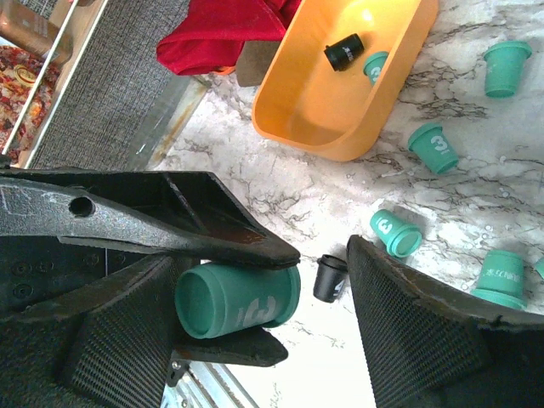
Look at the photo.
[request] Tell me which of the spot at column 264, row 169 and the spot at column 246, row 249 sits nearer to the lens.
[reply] The spot at column 246, row 249.
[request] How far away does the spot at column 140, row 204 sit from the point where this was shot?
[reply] 16.4 centimeters.
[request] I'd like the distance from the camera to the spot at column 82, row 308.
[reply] 7.4 centimeters.
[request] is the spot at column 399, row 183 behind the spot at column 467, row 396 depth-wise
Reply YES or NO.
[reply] YES.
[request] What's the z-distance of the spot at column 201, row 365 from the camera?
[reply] 44.6 centimeters.
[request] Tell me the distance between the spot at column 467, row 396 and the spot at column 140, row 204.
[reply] 14.9 centimeters.
